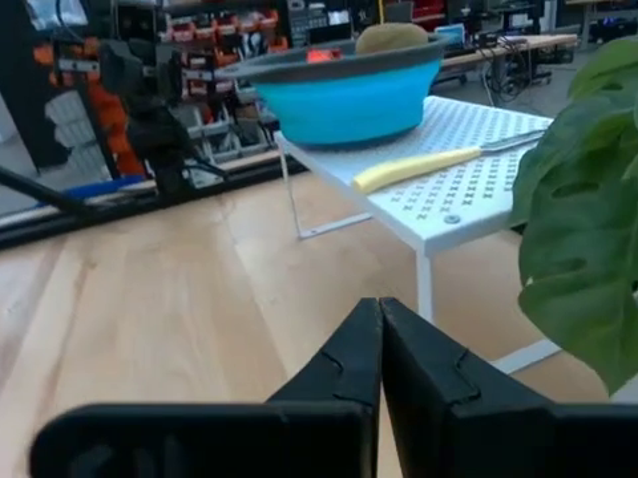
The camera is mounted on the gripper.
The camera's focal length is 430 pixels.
From the look of it, the surface at (614,199) is 16.0 cm from the camera.
From where the picture was taken, the surface at (488,288) is about 39.8 cm away.
The front-to-back separation from the surface at (152,438) back to the surface at (226,23) is 205.0 cm.
Measured from the camera, the closer of the surface at (360,117) and the surface at (36,296) is the surface at (360,117).
The depth of the surface at (61,124) is 246.9 cm.
As the crow flies, the surface at (360,117) to the surface at (614,199) is 26.1 cm.
